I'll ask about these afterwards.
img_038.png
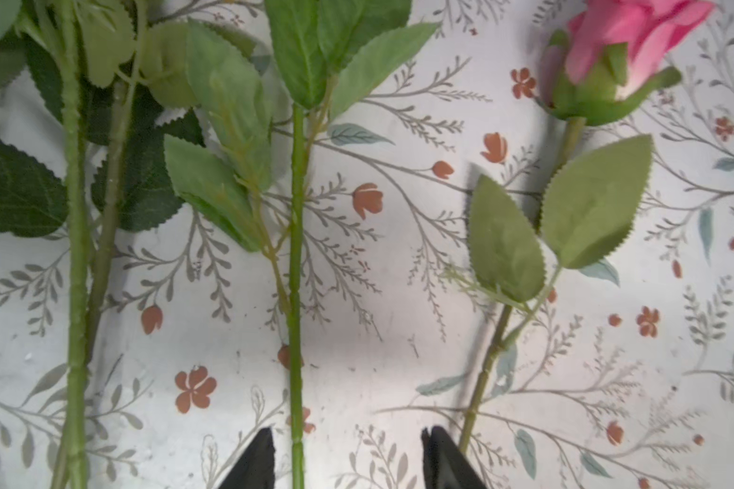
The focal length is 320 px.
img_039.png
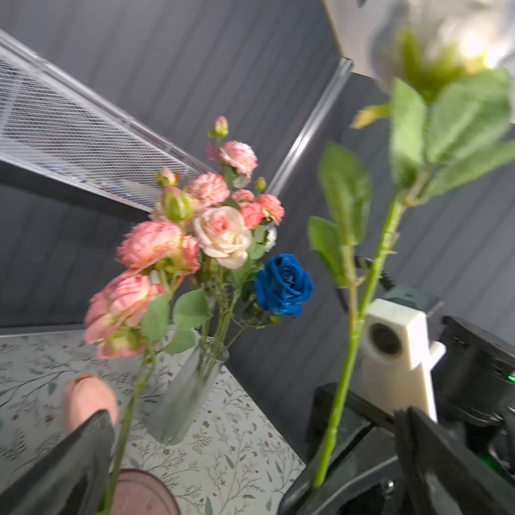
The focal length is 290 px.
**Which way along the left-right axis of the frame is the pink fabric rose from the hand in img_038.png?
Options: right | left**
right

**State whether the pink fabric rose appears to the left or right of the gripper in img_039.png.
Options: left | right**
left

